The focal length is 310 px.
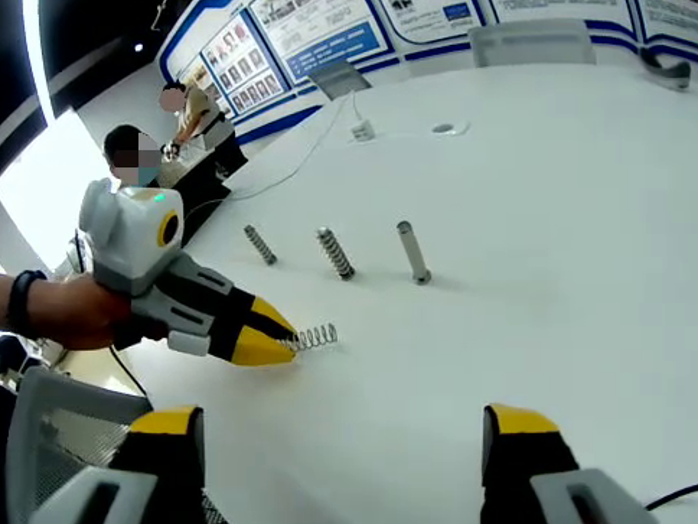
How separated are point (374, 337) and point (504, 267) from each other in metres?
0.120

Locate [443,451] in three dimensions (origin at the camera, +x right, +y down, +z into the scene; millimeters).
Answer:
(55, 110, 146)

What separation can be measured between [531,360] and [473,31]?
41.31 inches

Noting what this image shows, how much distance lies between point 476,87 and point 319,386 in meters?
0.753

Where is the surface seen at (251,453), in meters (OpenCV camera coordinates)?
(-0.074, 0.146, 0.190)

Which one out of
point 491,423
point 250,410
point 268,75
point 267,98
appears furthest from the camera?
point 267,98

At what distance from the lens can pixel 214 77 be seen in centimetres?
304.6

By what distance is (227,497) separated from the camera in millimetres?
164

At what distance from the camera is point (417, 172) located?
398 mm

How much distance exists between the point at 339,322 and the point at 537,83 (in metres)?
0.710

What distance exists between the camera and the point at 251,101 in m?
3.086

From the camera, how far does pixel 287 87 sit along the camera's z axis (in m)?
2.690

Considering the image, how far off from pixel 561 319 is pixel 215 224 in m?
0.627

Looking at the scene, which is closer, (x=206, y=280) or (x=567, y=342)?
(x=567, y=342)

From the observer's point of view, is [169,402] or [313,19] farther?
[313,19]

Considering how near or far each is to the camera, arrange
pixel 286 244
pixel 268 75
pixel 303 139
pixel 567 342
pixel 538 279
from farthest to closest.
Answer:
1. pixel 268 75
2. pixel 303 139
3. pixel 286 244
4. pixel 538 279
5. pixel 567 342

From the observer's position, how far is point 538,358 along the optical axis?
6.31 inches

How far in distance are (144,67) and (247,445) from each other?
17.833ft

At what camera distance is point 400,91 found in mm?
846

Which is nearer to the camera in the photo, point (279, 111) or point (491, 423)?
point (491, 423)

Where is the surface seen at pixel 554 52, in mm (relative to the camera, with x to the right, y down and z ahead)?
(641, -656, 611)

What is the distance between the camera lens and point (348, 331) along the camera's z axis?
0.247 m

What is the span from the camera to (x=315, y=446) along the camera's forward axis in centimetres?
17.9
